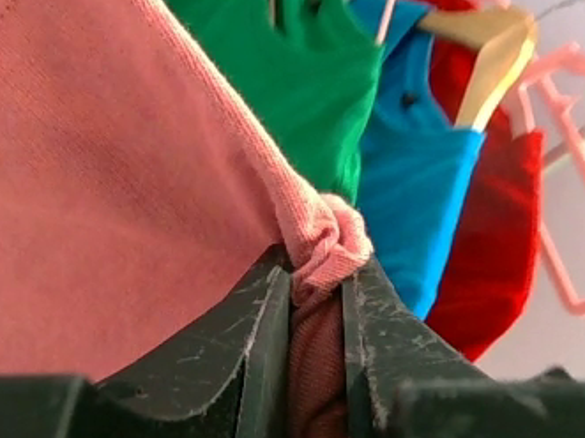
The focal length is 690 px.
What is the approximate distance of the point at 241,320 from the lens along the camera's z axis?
10.1 cm

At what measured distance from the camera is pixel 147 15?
128 mm

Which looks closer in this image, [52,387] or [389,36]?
[52,387]

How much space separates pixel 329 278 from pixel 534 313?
67.3 cm

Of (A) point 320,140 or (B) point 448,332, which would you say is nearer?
(A) point 320,140

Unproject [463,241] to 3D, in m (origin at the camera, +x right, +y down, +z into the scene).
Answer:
(0.130, 0.016, 0.516)

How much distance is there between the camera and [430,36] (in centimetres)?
60.6

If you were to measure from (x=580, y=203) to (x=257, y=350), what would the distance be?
697 millimetres

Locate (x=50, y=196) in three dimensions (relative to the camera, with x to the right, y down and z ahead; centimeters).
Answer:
(-5.3, -0.5, 15.6)

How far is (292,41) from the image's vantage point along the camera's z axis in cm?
49.2

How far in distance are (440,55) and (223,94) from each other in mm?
511

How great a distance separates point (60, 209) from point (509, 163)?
427mm

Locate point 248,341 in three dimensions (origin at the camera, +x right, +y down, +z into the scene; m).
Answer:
(-0.006, 0.016, 0.092)

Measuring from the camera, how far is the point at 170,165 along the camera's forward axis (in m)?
0.143

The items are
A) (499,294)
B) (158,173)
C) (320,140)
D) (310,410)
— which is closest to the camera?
(310,410)

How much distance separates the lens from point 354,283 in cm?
11.8

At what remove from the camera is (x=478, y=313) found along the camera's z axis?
1.562ft

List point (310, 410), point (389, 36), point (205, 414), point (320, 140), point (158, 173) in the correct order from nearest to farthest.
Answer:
point (205, 414) < point (310, 410) < point (158, 173) < point (320, 140) < point (389, 36)

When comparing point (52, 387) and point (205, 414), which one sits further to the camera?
point (205, 414)

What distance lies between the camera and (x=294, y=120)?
454mm

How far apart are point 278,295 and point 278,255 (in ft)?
0.074

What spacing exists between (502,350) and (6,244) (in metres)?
0.683

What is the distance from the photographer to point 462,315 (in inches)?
18.99
